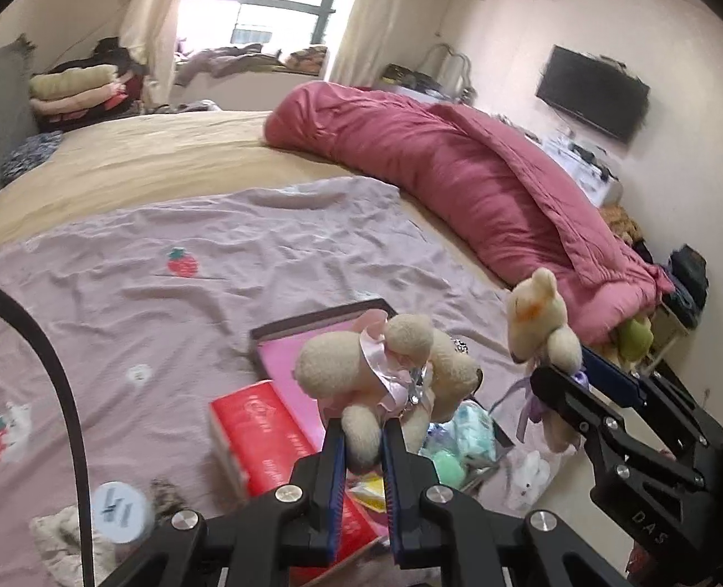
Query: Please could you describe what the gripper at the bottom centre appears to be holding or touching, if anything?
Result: It appears to be holding a cream-coloured plush toy with a pink ribbon.
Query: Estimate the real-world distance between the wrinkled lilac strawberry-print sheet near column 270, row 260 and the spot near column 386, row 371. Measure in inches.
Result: 19.9 inches.
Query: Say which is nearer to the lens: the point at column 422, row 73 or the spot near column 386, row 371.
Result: The spot near column 386, row 371.
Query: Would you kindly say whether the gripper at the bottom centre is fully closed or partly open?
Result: Partly open
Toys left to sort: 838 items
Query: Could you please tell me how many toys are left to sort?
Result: 838 items
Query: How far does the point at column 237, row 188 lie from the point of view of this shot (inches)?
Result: 31.4 inches.
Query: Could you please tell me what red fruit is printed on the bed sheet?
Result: A strawberry
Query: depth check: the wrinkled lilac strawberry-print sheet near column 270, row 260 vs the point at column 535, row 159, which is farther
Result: The point at column 535, row 159.
